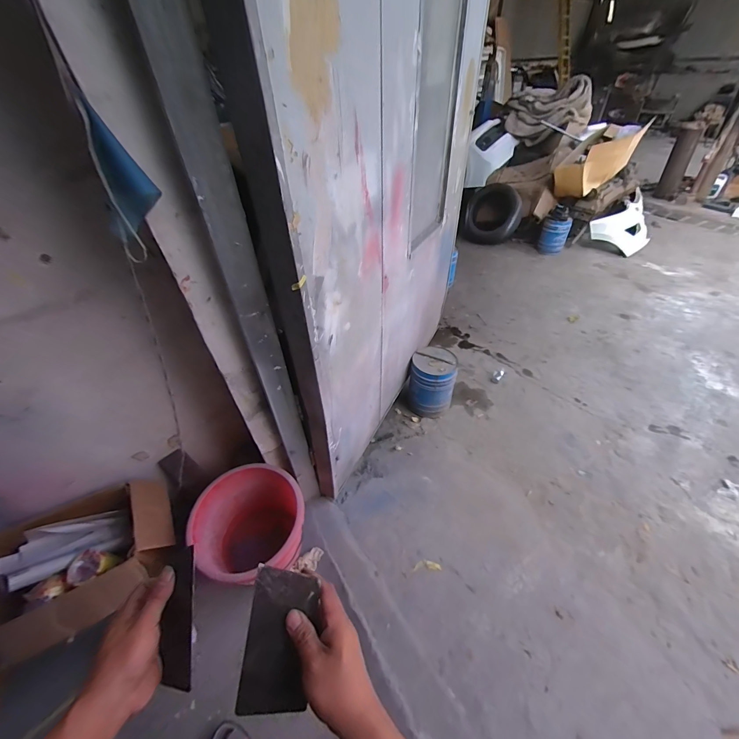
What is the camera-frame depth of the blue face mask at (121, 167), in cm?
54.8
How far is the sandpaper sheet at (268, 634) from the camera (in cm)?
36.5
